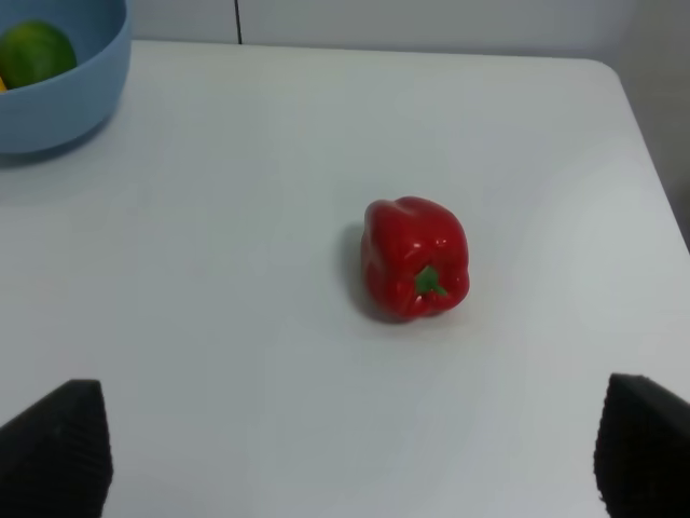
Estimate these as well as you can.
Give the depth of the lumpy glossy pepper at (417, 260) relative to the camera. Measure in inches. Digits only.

16.7

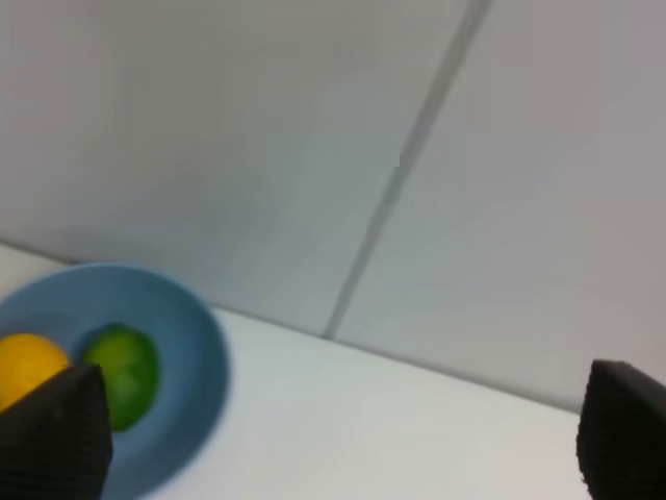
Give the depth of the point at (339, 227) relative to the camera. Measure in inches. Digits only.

17.8

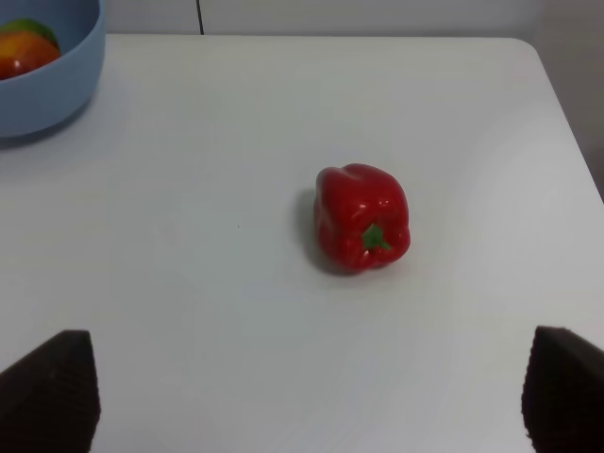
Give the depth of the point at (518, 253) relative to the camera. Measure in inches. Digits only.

18.2

